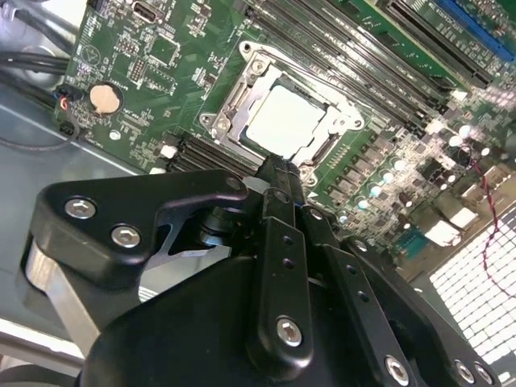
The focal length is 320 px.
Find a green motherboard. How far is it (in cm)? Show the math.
Pixel: (190, 84)
Opposite edges: (84, 127), (509, 127)
Apparent size = 509 - 84 = 425 px
True size ≈ 31.3 cm
Depth = focal length * true size / apparent size = 320 * 31.3 / 425 = 23.6 cm
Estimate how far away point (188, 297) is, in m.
0.067
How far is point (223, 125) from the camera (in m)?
0.228
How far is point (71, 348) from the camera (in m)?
0.125
